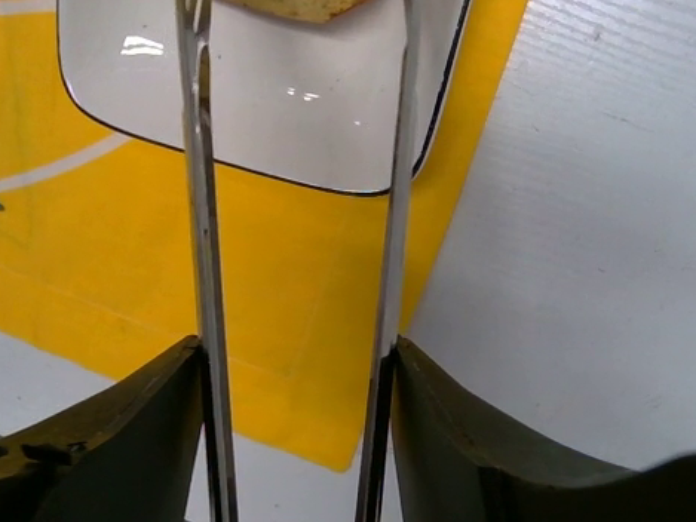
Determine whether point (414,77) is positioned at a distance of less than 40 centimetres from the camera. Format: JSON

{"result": true}

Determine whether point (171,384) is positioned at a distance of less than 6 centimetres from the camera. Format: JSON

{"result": false}

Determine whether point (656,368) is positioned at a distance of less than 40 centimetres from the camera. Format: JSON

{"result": true}

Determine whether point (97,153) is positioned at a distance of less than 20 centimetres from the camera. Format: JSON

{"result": false}

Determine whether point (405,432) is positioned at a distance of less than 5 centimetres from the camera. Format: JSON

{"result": false}

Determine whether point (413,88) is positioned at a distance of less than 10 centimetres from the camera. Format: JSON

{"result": false}

